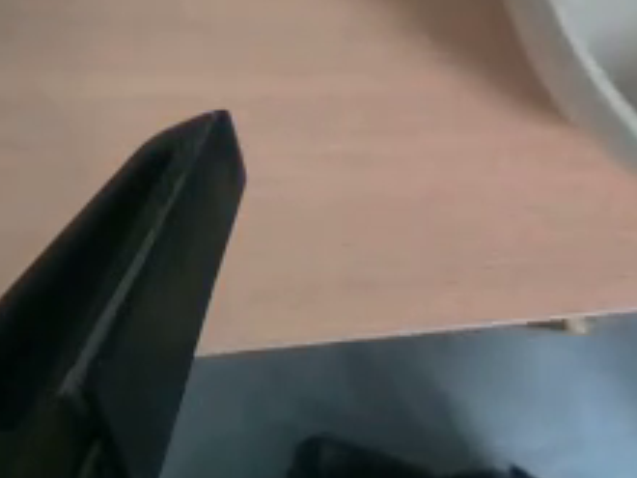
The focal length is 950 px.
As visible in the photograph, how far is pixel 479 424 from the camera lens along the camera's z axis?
981 millimetres

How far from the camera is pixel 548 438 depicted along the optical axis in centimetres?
99.3

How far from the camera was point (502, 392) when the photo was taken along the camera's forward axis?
983 mm

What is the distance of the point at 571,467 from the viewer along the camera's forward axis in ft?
3.282
